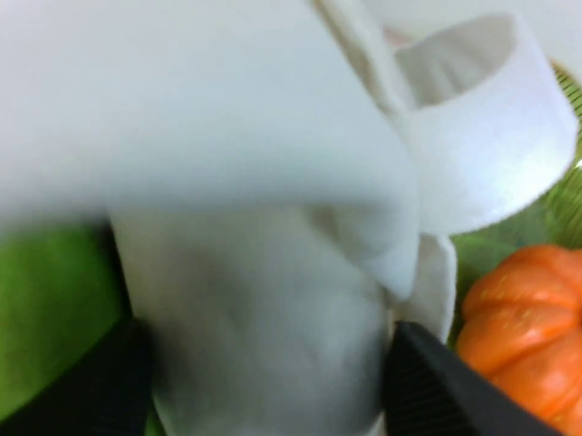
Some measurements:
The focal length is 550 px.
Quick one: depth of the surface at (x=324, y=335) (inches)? Approximately 4.2in.
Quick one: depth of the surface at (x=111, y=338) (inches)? Approximately 4.0in.
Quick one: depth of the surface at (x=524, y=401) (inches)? Approximately 8.4in.
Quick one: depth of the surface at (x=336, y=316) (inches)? Approximately 4.3in.
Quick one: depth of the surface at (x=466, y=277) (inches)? Approximately 10.4in.
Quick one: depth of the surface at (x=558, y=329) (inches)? Approximately 8.6in.
